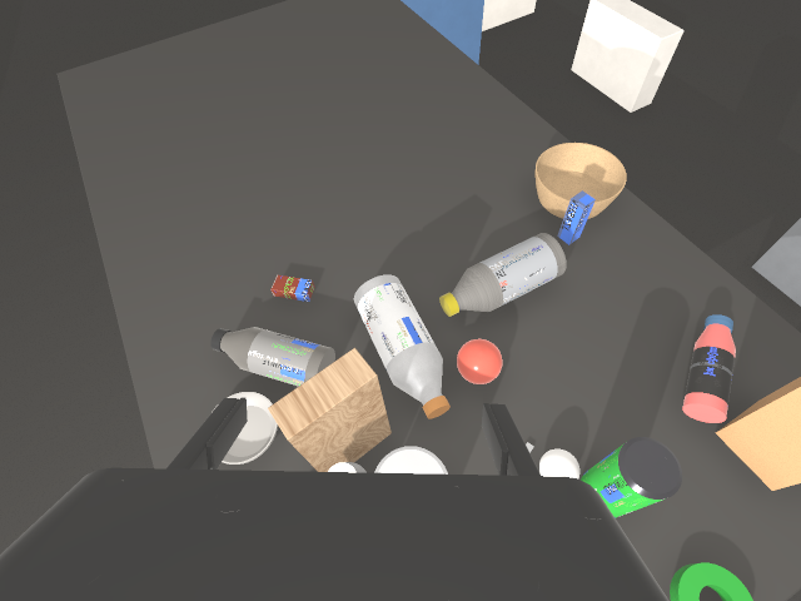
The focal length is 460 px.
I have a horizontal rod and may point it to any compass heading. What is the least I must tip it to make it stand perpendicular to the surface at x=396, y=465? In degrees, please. 90
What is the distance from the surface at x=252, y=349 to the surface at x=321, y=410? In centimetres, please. 22
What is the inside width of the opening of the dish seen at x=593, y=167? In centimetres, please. 13
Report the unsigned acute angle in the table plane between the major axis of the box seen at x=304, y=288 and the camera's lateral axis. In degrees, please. 13
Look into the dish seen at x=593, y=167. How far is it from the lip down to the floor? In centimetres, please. 5
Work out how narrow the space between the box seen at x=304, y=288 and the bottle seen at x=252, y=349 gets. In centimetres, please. 7
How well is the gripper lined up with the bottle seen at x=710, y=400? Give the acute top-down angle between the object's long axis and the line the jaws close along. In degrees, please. 64
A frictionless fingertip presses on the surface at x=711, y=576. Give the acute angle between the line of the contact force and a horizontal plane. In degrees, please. 90
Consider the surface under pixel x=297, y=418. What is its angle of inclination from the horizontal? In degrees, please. 0
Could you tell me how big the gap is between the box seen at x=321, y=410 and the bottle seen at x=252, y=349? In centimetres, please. 6
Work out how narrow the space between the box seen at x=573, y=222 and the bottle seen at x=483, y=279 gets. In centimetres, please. 5
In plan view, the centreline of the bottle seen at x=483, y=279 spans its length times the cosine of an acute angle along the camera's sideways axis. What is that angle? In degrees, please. 28
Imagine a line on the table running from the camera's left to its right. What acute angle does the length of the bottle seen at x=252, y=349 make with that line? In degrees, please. 18
